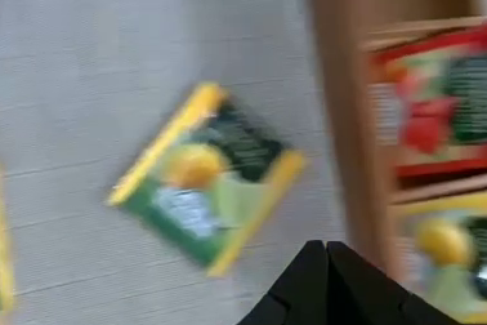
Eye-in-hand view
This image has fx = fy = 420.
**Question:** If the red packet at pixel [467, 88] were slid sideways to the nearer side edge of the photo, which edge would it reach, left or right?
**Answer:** right

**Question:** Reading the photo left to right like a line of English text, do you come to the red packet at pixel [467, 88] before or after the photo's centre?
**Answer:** after

